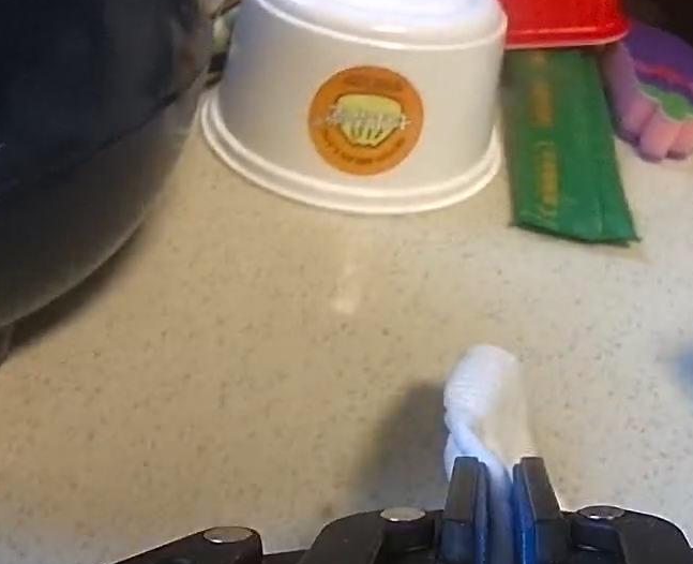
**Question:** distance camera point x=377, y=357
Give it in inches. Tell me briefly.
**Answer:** It's 11.3 in away.

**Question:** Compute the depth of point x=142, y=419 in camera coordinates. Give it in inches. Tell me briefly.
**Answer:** 10.0 in from the camera.

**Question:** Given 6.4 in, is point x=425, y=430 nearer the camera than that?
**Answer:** Nope.

